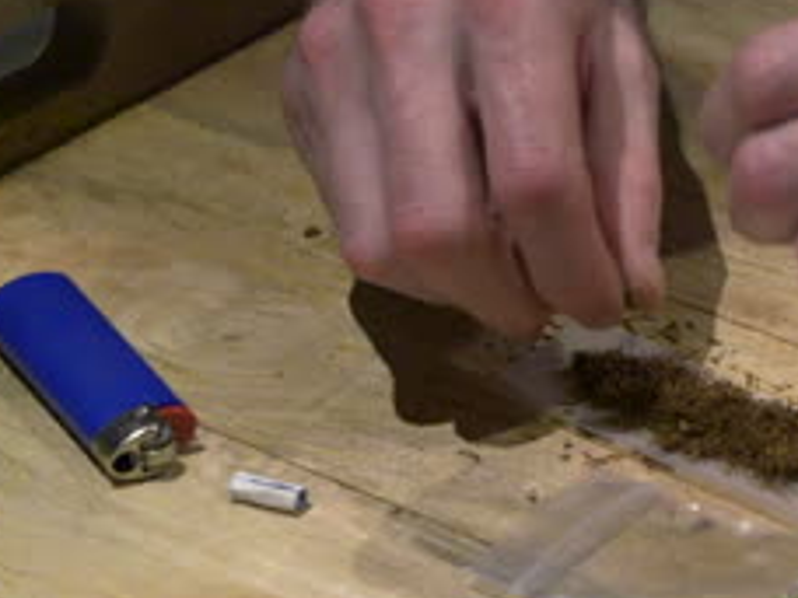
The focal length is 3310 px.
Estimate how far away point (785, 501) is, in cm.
86.5
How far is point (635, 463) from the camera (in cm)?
88.4
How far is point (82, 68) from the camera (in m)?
1.012
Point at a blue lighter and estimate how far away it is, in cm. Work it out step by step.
Location: (89, 375)
Edge pixels: (5, 285), (173, 466)
Size in pixels = sqrt((173 - 5)**2 + (466 - 285)**2) = 247 px
Real size ~ 6.6 cm
Distance = focal length * real size / size in pixels = 3310 * 6.6 / 247 = 88.4 cm
